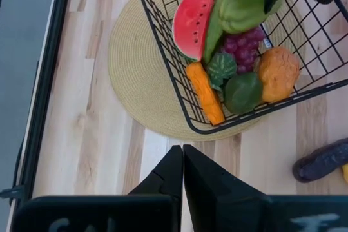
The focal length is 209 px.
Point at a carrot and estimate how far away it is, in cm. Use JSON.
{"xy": [204, 93], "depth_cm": 35.8}
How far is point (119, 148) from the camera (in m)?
0.406
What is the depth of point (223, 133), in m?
0.371
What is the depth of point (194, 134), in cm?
38.1
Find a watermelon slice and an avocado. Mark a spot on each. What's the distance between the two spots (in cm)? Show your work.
Watermelon slice: pixel (188, 29), depth ≈ 36.1 cm
Avocado: pixel (242, 93), depth ≈ 32.2 cm
Gap across the image ≈ 13.9 cm
Depth gap = 36.1 − 32.2 = 3.9 cm
Straight-line distance = √(gap across the image² + depth gap²) = √(13.9² + 3.9²) = 14.4 cm
